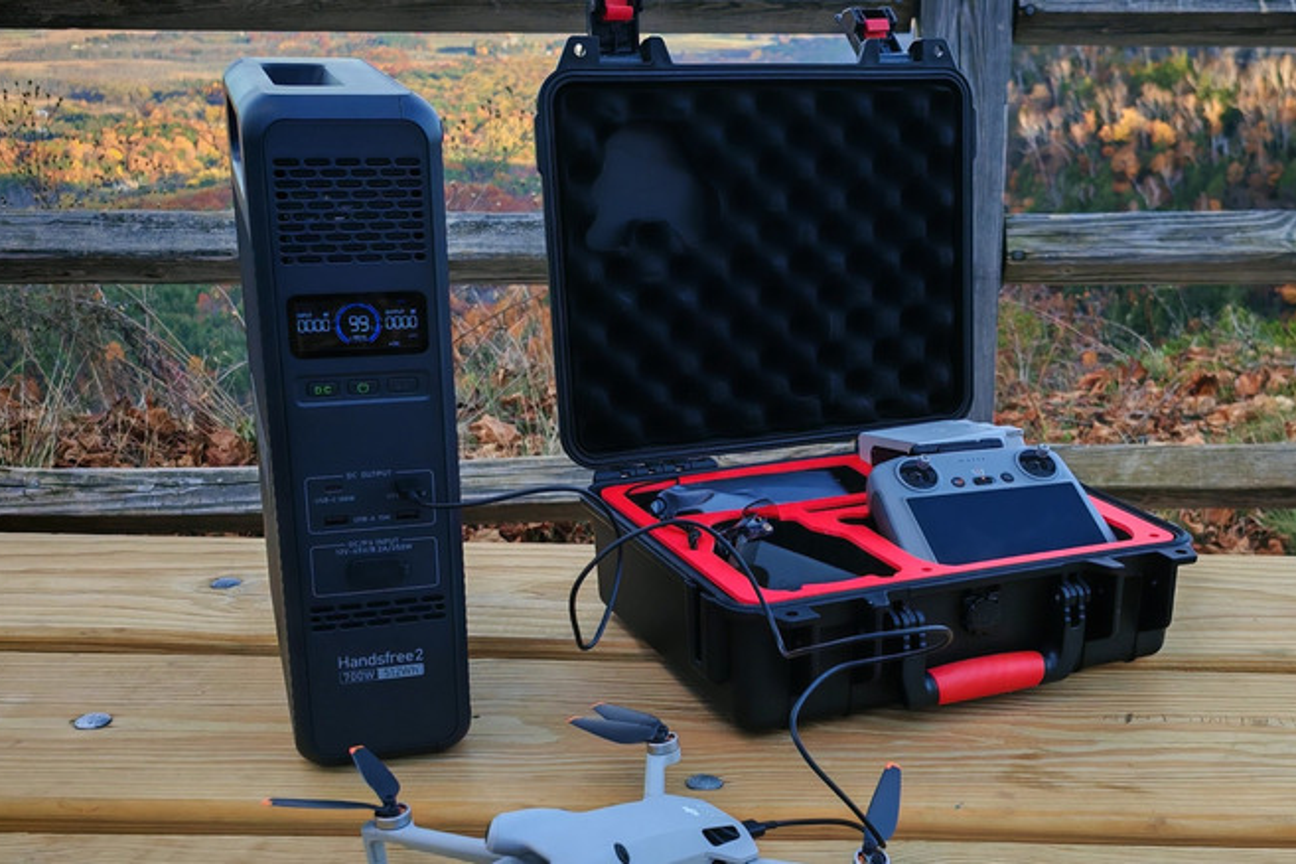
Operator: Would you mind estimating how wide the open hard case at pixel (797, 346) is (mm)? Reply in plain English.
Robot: The open hard case at pixel (797, 346) has a width of 324 mm.
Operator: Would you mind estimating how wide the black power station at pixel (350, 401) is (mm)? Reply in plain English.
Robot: The black power station at pixel (350, 401) has a width of 102 mm.
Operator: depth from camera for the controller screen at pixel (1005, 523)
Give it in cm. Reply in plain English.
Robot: Measured from the camera, the controller screen at pixel (1005, 523) is 122.6 cm away.
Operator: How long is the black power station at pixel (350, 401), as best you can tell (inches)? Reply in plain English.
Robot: The true length of the black power station at pixel (350, 401), not its pixel size, is 14.6 in.
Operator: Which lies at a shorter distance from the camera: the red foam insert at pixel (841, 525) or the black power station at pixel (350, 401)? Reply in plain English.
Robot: Out of the red foam insert at pixel (841, 525) and the black power station at pixel (350, 401), closest to the camera is the black power station.
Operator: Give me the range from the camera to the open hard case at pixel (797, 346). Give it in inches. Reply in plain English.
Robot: From where the picture was taken, the open hard case at pixel (797, 346) is about 55.7 in away.
